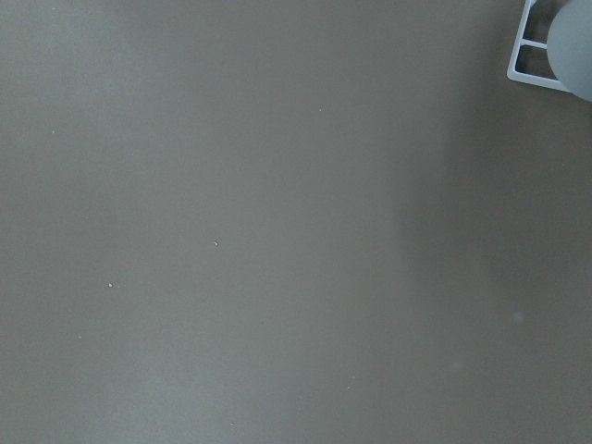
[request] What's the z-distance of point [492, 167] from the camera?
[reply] ~359 mm
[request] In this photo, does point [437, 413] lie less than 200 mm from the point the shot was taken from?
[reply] No
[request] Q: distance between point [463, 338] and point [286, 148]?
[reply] ~223 mm
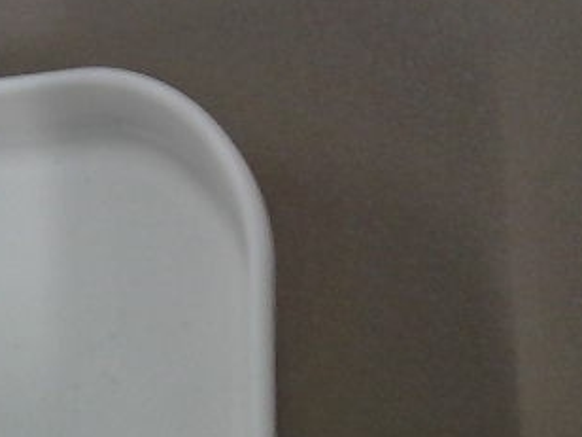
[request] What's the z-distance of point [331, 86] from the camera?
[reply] ~169 mm
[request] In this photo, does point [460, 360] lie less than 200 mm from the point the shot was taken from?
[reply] Yes
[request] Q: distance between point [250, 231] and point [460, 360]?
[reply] ~45 mm
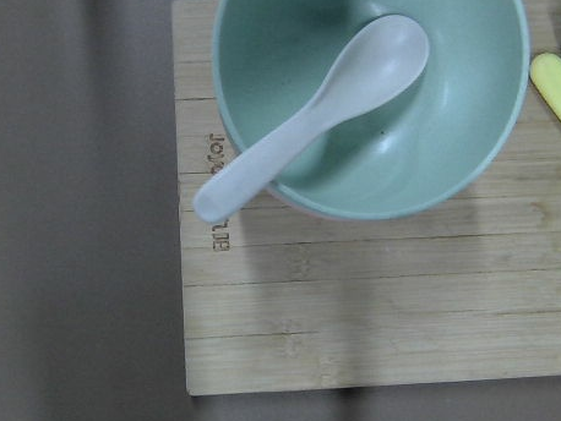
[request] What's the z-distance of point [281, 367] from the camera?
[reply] ~333 mm
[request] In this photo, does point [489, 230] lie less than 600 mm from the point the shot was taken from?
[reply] Yes
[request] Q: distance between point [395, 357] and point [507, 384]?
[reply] ~74 mm
